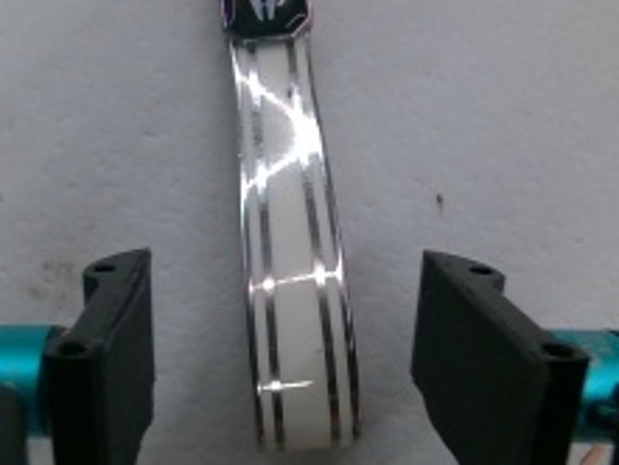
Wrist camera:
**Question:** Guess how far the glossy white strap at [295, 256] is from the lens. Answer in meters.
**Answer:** 0.100 meters.

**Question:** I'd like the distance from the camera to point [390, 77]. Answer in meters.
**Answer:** 0.121 meters.

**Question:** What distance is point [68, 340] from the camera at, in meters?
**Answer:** 0.069 meters.

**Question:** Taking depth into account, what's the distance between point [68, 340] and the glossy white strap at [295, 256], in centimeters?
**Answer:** 4.1 centimeters.

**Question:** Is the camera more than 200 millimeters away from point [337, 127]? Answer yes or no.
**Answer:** No.

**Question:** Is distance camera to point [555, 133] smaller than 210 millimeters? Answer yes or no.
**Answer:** Yes.

